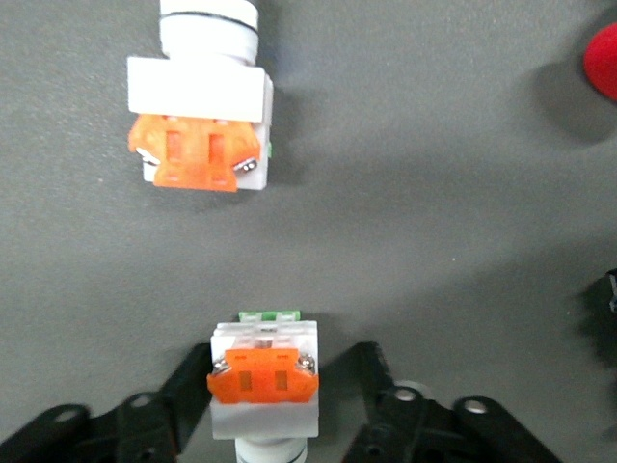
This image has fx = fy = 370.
Query: depth of the point at (107, 170)
Give it in millimeters. Roughly is fine. Reply in plain English.
Result: I'd estimate 135mm.
Query: depth of the orange block at (262, 387)
Give it in millimeters. Roughly is fine. Reply in plain English.
Result: I'd estimate 125mm.
Query: depth of the point at (384, 134)
Give it in millimeters. Roughly is fine. Reply in plain English.
Result: I'd estimate 133mm.
Query: depth of the point at (82, 66)
Give it in millimeters. Roughly is fine. Reply in plain English.
Result: I'd estimate 126mm.
Query: depth of the point at (22, 443)
Give it in millimeters. Roughly is fine. Reply in plain English.
Result: I'd estimate 94mm.
Query: depth of the point at (460, 135)
Give it in millimeters. Roughly is fine. Reply in plain English.
Result: I'd estimate 134mm.
